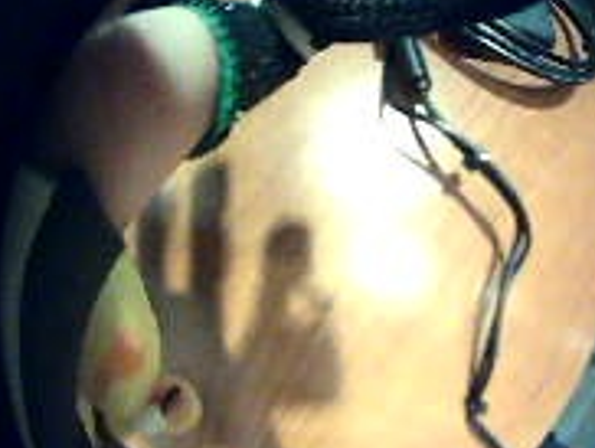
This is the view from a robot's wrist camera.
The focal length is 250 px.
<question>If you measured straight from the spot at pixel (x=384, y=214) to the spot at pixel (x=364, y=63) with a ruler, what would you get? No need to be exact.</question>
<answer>8 centimeters</answer>
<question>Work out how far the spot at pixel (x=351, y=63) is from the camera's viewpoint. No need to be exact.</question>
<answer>12 centimeters</answer>
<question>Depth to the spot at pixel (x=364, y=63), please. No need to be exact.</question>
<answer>12 centimeters</answer>
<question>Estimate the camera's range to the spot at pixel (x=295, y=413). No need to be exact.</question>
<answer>11 centimeters</answer>
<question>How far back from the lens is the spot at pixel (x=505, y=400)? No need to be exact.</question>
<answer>9 centimeters</answer>
